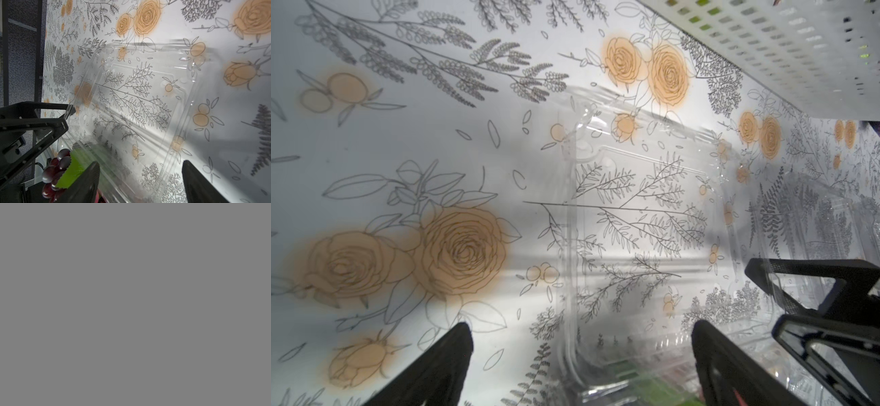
For the jaws to reach the lid at [142, 98], they need to travel 0.3 cm to the right, 2.6 cm up and 7.1 cm forward.
